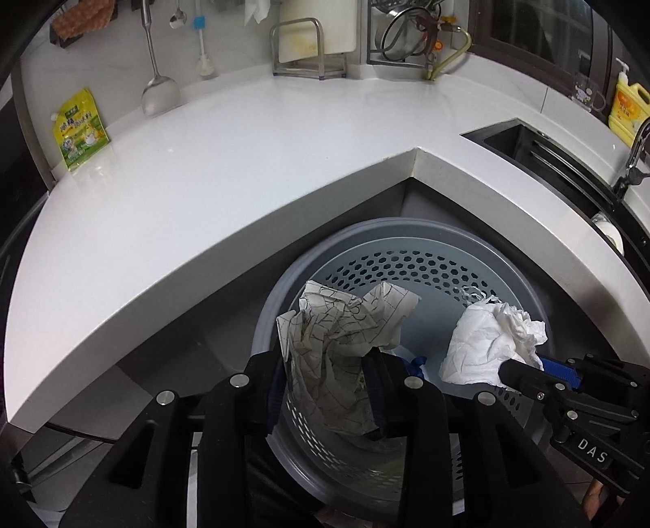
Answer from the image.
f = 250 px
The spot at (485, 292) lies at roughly 0.237m from the camera.
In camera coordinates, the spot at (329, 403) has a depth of 0.101m.
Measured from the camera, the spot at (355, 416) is 0.100m away.
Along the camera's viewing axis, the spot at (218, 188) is 0.169m out.
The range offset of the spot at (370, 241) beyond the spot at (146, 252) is 0.106m.
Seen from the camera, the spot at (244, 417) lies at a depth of 0.064m.
